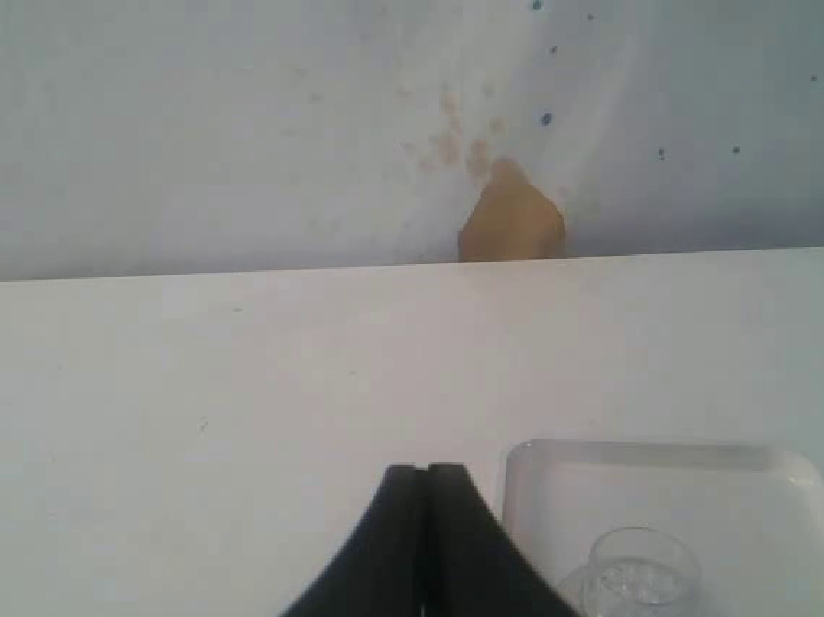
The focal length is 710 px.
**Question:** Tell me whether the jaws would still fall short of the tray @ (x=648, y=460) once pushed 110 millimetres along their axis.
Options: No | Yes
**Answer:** Yes

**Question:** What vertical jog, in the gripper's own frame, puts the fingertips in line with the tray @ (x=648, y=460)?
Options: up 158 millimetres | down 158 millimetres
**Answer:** down 158 millimetres

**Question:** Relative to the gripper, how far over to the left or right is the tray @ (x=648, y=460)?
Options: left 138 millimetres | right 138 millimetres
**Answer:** right 138 millimetres

